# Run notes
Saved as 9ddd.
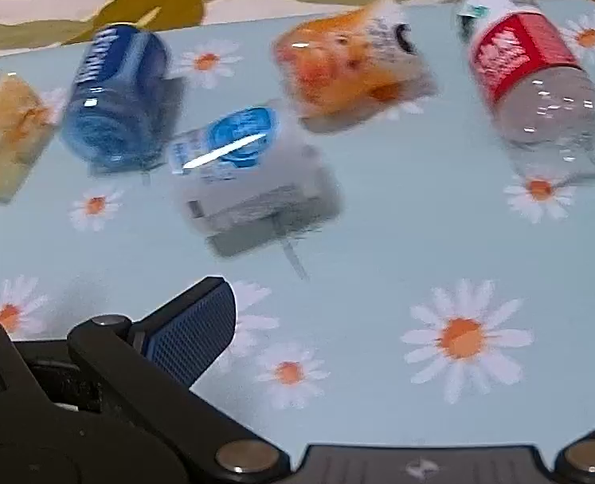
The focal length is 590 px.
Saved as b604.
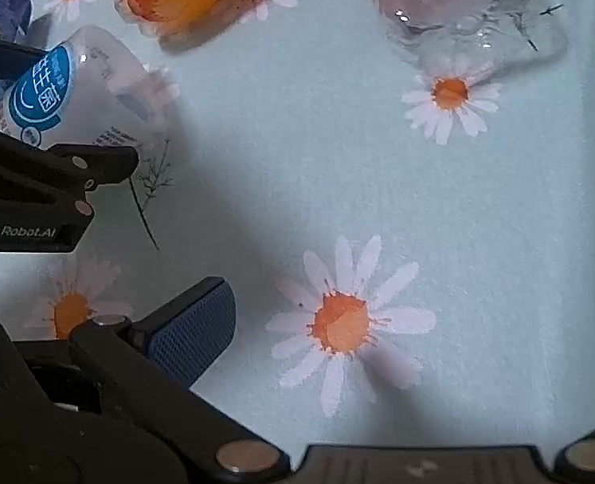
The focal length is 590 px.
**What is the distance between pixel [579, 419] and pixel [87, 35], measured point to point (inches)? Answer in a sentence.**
The distance of pixel [579, 419] from pixel [87, 35] is about 9.5 inches.

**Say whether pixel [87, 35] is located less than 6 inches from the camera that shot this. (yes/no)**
No

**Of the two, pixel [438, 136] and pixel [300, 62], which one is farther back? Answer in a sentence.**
Of pixel [438, 136] and pixel [300, 62], the one sitting further away is pixel [300, 62].

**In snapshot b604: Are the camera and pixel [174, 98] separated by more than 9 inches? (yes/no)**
Yes

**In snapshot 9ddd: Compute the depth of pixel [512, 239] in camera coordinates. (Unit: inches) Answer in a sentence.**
The camera sees pixel [512, 239] at a depth of 12.2 inches.

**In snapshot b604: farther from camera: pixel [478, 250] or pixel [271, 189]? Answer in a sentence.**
Between pixel [271, 189] and pixel [478, 250], the one that lies farther from the camera is pixel [271, 189].

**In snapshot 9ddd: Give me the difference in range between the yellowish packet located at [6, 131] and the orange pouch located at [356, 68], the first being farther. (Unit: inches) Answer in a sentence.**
Depth-wise, the yellowish packet located at [6, 131] exceeds the orange pouch located at [356, 68] by 2.2 inches.

